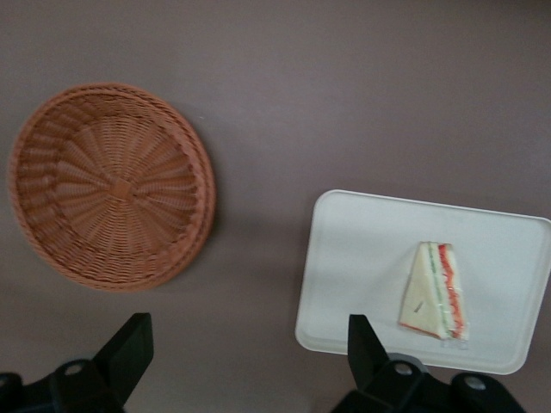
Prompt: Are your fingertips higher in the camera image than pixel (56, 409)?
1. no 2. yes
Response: 2.

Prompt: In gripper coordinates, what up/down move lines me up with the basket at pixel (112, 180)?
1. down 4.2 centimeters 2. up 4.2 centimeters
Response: 2.

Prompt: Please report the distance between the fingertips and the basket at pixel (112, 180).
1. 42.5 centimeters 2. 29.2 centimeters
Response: 1.

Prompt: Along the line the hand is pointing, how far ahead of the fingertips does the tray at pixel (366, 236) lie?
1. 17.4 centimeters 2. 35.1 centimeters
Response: 2.

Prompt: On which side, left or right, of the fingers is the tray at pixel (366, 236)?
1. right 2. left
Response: 1.

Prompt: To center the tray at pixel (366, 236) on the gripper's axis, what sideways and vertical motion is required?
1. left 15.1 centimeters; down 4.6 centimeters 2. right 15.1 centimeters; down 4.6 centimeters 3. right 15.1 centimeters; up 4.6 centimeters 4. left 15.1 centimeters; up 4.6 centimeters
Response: 2.

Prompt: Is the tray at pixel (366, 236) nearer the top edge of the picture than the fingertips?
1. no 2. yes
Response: 2.

